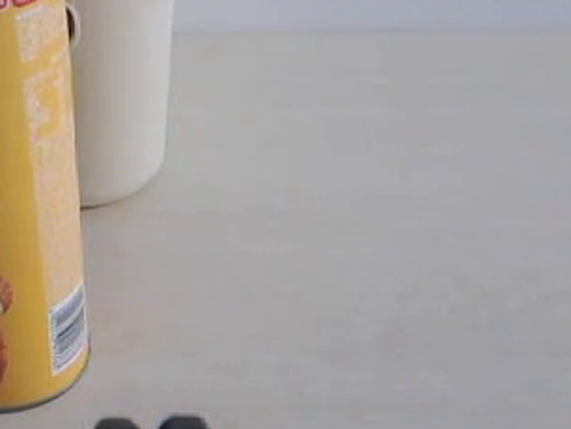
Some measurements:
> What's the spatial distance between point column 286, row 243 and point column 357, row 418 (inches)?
4.6 in
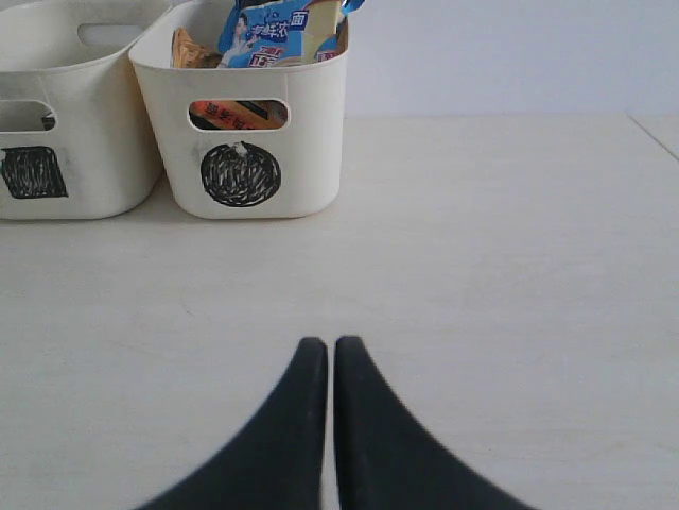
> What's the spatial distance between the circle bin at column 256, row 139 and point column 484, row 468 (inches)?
11.1 in
